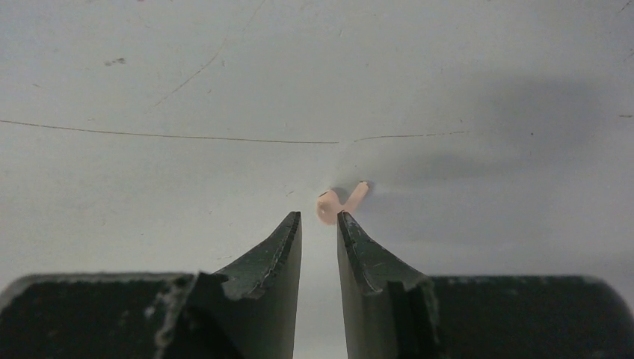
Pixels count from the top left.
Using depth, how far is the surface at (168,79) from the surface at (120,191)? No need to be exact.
6 centimetres.
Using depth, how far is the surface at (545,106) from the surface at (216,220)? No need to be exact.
19 centimetres.
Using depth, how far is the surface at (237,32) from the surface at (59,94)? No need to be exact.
8 centimetres.
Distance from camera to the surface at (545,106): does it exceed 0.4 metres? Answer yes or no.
No.
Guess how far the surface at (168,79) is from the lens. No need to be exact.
13 centimetres.
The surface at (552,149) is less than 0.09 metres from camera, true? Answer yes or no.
No.
